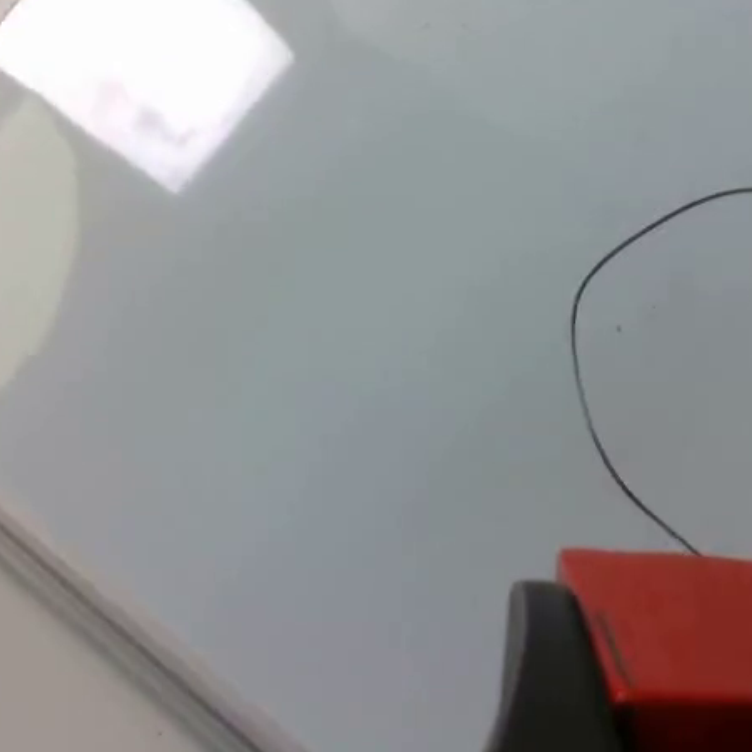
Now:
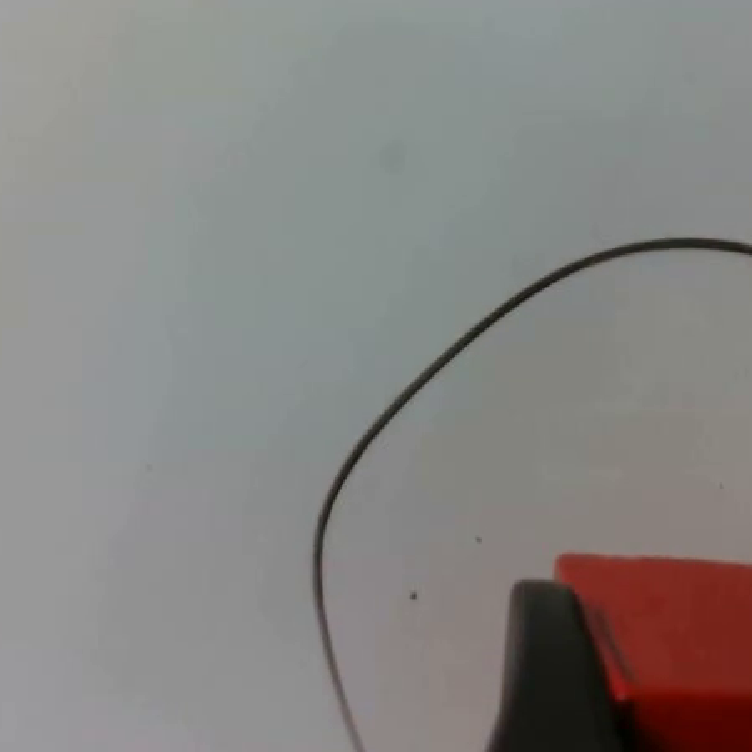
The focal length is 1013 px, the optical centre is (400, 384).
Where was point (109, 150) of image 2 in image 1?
[505, 120]
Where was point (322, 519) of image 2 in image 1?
[577, 290]
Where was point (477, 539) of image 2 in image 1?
[649, 309]
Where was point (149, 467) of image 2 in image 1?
[498, 258]
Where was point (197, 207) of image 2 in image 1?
[542, 149]
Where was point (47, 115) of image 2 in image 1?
[479, 102]
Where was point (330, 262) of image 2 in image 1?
[601, 181]
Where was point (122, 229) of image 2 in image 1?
[505, 154]
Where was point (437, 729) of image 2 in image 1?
[615, 389]
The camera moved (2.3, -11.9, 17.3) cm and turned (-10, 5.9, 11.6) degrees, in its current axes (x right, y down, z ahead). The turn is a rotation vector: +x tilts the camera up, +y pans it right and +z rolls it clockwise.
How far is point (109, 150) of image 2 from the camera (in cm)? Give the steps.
In image 1: (505, 120)
Lens distortion: small
Without the rotation = (505, 120) rotated by (10, -5.9, -11.6) degrees = (327, -84)
Parallax in y = -84 - 150 = -234 px
Pixels from centre = -84 - 384 = -468 px
Depth = (focal length · move down - pixels from centre · move ahead) / parallax = (1013 · (-11.9) - (-468) · 17.3) / (-234) = (-12054.7 - (-8096.4)) / (-234) = -3958.3 / (-234) = 16.9 cm
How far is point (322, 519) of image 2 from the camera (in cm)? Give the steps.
In image 1: (577, 290)
Lens distortion: small
Without the rotation = (577, 290) rotated by (10, -5.9, -11.6) degrees = (435, 86)
Parallax in y = 86 - 519 = -433 px
Pixels from centre = 86 - 384 = -298 px
Depth = (focal length · move down - pixels from centre · move ahead) / parallax = (1013 · (-11.9) - (-298) · 17.3) / (-433) = (-12054.7 - (-5155.4)) / (-433) = -6899.3 / (-433) = 15.9 cm
